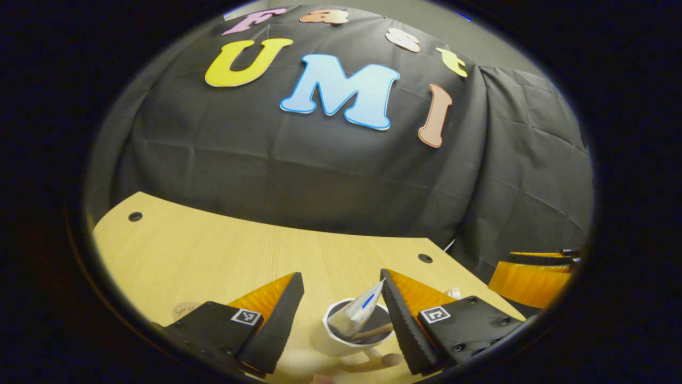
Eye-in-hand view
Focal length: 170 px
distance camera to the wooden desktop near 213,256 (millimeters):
282
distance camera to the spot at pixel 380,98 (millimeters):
571
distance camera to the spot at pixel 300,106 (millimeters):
525
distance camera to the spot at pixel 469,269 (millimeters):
645
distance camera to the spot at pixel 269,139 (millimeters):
535
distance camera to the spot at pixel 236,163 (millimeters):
527
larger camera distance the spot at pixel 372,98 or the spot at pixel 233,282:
spot at pixel 372,98
